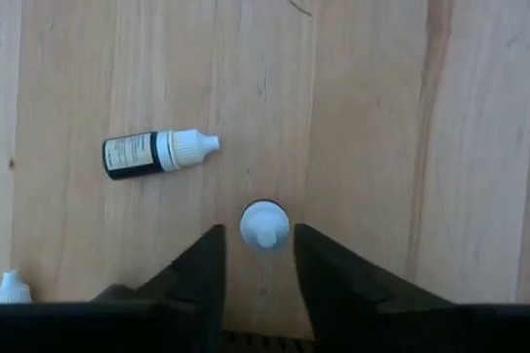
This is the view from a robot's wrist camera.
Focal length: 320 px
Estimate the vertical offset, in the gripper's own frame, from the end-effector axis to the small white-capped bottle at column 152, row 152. Up 2.3 cm.
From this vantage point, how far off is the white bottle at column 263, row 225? 10.2 cm.
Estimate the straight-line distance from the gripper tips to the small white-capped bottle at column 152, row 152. 5.2 cm.
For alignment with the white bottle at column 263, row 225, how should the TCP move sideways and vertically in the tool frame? Right 0.1 cm, then up 0.7 cm.
